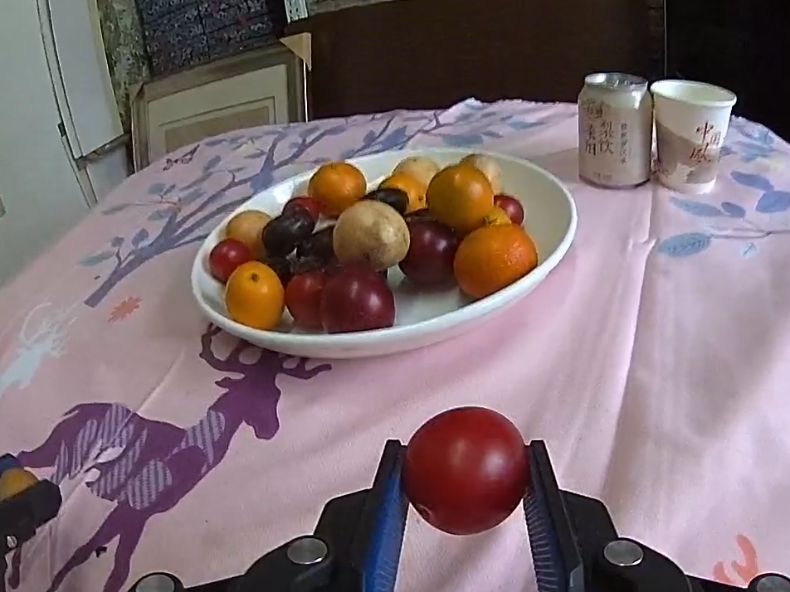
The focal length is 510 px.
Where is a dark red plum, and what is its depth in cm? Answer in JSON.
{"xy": [464, 482], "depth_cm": 10.6}
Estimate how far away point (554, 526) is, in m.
0.085
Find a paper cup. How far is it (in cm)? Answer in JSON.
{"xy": [693, 135], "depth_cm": 35.9}
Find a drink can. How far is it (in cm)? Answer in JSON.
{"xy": [614, 131], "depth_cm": 38.3}
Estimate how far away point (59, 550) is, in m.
0.178
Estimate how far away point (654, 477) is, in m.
0.192
